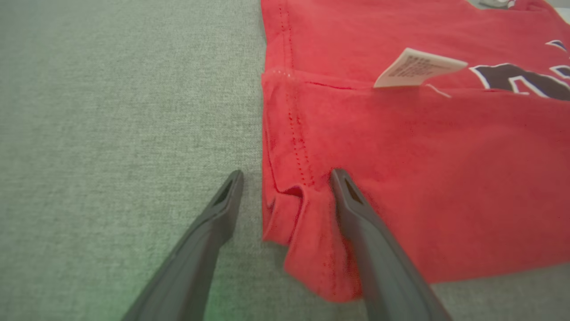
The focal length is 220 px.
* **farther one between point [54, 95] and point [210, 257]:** Point [54, 95].
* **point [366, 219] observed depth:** 7.7 cm.
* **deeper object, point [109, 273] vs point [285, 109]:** Point [285, 109].
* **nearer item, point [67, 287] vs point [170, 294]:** Point [170, 294].
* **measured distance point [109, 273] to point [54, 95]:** 11.3 cm.
